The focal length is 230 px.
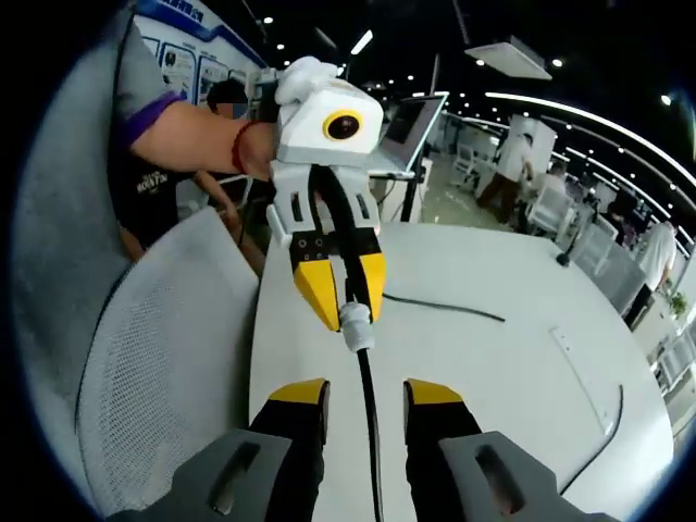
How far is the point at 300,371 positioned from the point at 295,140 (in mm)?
259

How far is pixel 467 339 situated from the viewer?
13.50 inches

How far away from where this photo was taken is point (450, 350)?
0.324 metres

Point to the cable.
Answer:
(372, 425)

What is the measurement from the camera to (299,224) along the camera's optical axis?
153mm

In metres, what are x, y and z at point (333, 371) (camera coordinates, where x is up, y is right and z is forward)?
(-0.130, -0.031, 0.279)

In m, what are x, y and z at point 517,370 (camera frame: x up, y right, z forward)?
(-0.167, 0.269, 0.294)

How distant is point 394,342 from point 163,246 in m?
0.341

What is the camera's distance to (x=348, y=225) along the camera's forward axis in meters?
0.173

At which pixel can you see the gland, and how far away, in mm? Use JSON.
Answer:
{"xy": [358, 320], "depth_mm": 142}

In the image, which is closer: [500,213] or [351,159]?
[351,159]

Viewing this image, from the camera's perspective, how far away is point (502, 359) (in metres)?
0.313

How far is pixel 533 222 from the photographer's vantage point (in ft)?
6.857

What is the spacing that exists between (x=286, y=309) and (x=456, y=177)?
4966 mm

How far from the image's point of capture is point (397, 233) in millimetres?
602

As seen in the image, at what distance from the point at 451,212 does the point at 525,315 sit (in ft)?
9.733

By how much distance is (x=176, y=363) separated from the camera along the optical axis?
0.180 meters

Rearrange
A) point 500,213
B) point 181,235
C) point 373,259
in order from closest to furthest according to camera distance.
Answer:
point 373,259
point 181,235
point 500,213

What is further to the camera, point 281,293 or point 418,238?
point 418,238
